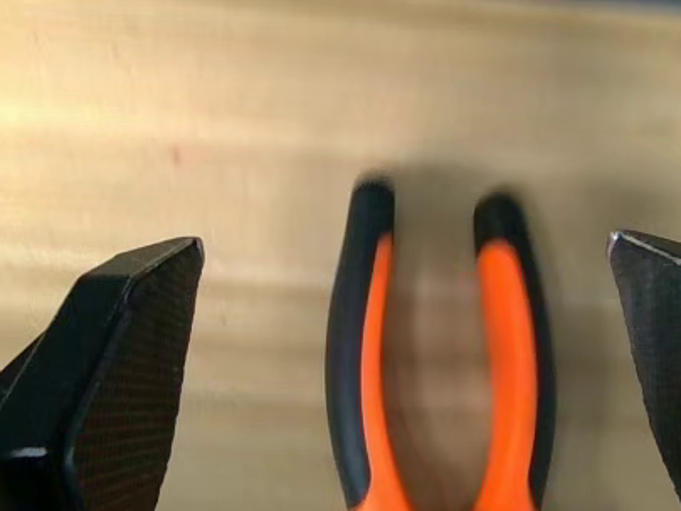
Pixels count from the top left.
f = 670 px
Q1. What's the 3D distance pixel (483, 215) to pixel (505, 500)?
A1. 7 centimetres

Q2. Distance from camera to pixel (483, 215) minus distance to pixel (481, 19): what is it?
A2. -4 centimetres

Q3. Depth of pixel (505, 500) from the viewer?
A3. 16 centimetres

